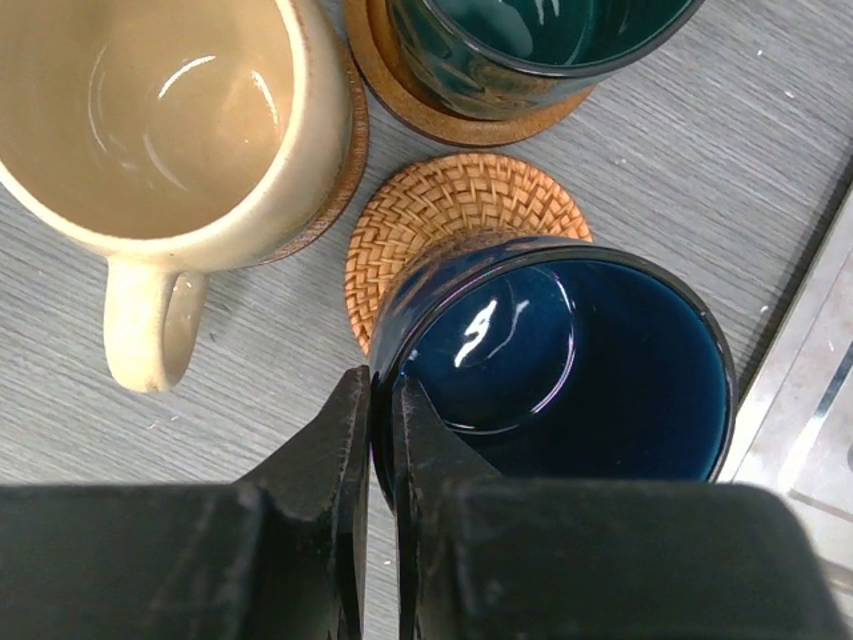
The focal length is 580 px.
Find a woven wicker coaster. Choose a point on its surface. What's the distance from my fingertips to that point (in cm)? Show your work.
Where the fingertips would meet: at (380, 387), depth ≈ 14.9 cm
Woven wicker coaster: at (431, 220), depth ≈ 23.7 cm
Ahead = object depth - fingertip depth = 23.7 - 14.9 = 8.8 cm
Right of the fingertips ≈ 1.9 cm
Down from the fingertips ≈ -5.8 cm
Total distance = √(ahead² + right² + down²) = √(8.8² + 1.9² + (-5.8)²) = 10.7 cm
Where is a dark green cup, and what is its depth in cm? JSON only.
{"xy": [517, 40], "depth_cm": 22.8}
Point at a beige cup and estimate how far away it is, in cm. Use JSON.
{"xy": [144, 120], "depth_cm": 21.8}
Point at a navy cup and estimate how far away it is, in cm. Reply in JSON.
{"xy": [571, 354], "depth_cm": 19.7}
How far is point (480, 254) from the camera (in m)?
0.14
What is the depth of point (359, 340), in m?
0.24
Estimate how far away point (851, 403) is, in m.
0.26
